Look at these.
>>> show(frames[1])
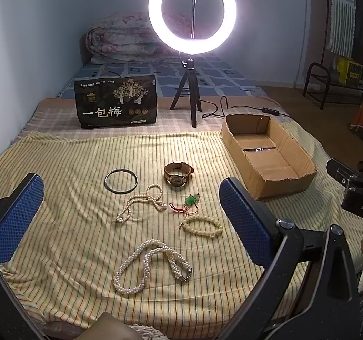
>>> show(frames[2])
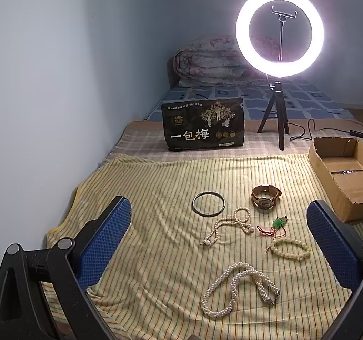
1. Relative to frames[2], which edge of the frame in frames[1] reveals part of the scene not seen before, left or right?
Right.
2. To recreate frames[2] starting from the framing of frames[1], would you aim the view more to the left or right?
Left.
